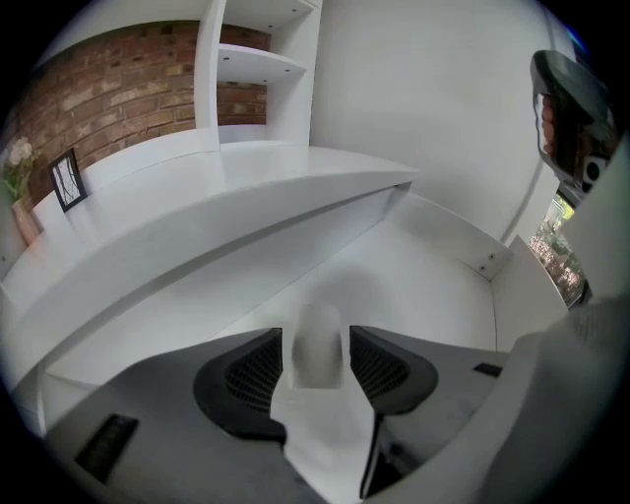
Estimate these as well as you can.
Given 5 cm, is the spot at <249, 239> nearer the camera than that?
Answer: no
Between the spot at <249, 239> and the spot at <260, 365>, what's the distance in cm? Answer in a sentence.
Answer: I'd say 7.6 cm.
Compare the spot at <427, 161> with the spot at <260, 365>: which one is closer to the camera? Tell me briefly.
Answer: The spot at <260, 365>, I think.
